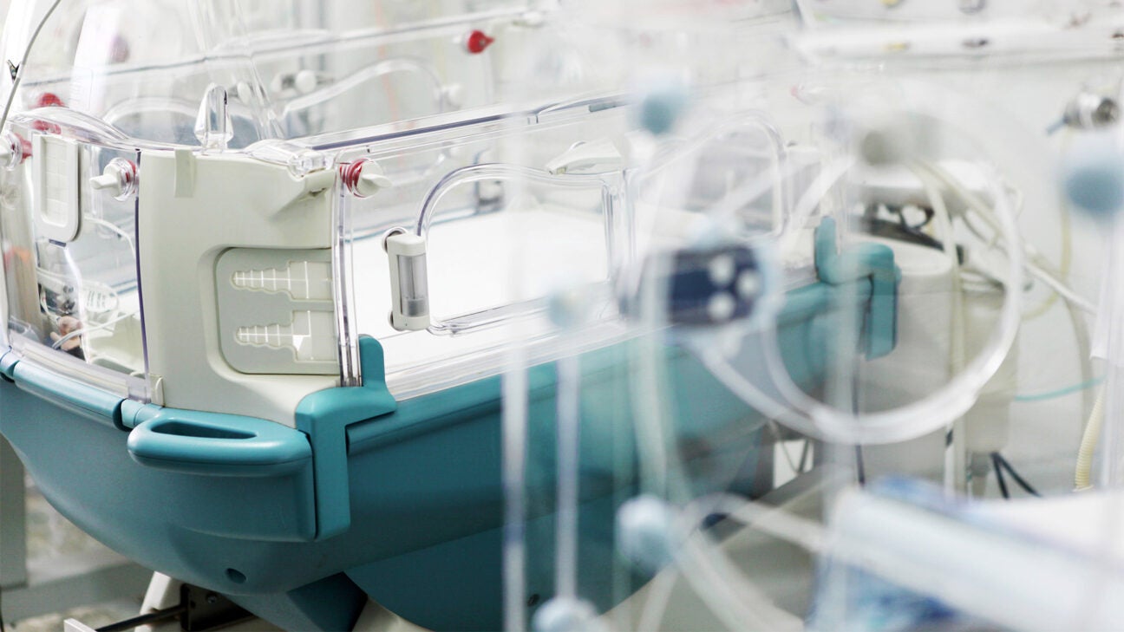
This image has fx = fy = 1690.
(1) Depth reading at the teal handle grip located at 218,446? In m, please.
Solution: approx. 1.38 m
